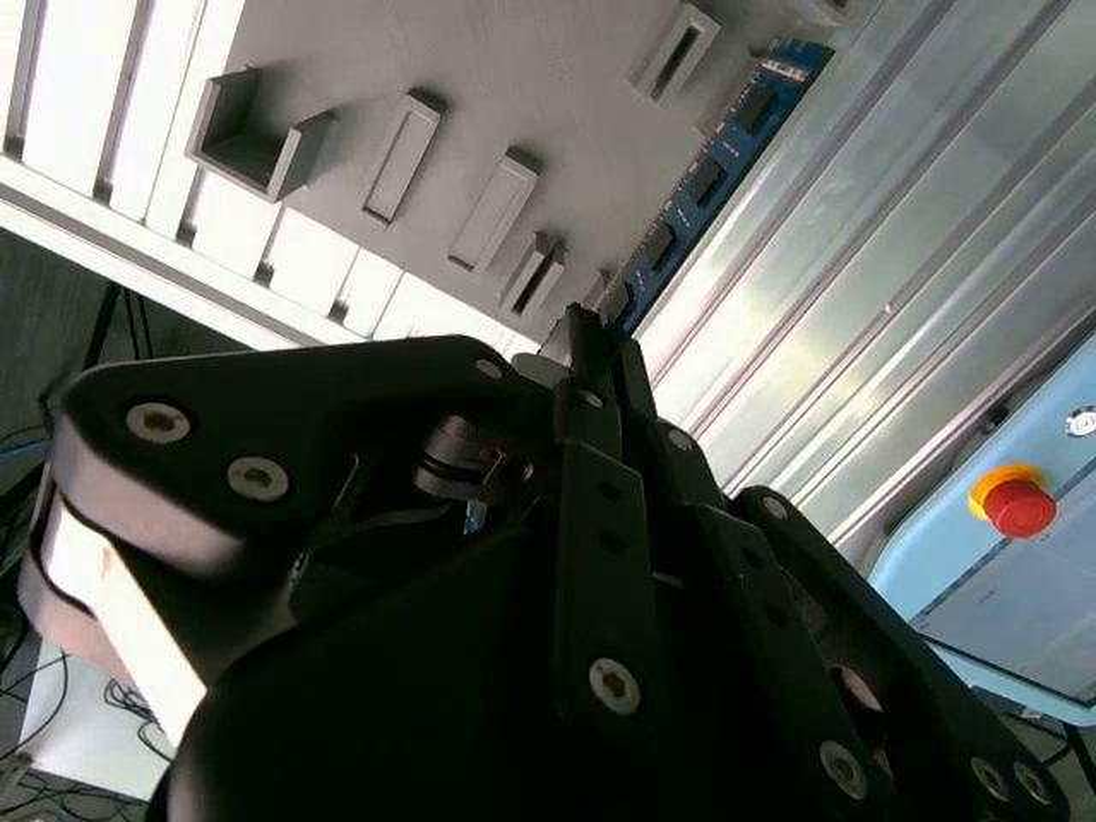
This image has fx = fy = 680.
need width of the red button
Measure in cm.

3

